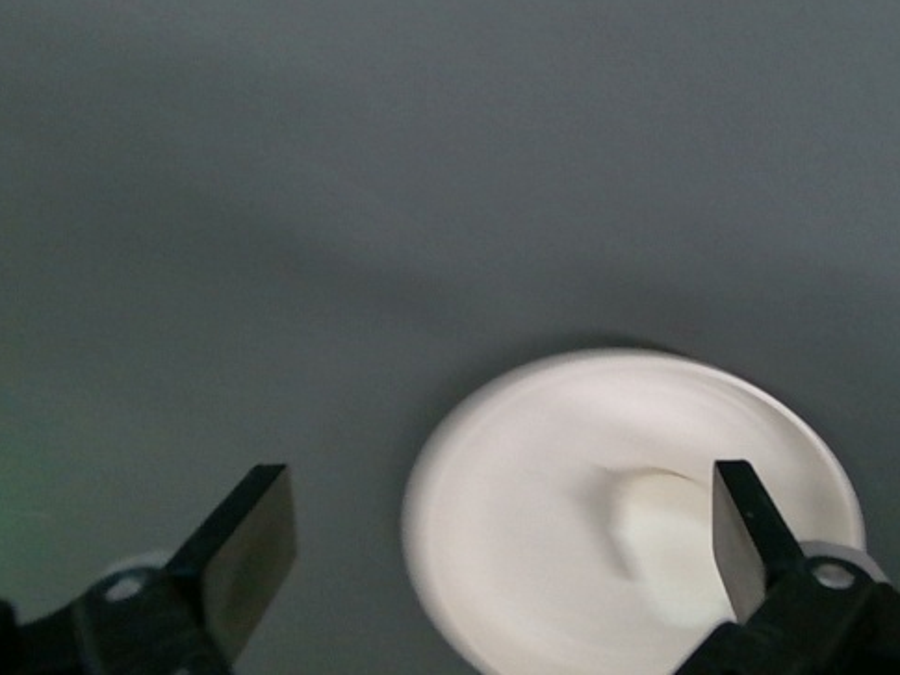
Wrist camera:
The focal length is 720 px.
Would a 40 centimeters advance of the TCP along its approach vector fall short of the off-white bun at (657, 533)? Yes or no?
no
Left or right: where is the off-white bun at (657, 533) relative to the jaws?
right
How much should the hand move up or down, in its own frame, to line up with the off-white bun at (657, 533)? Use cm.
down: 9.4 centimeters
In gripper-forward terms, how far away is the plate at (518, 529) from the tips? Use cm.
17.2 centimeters
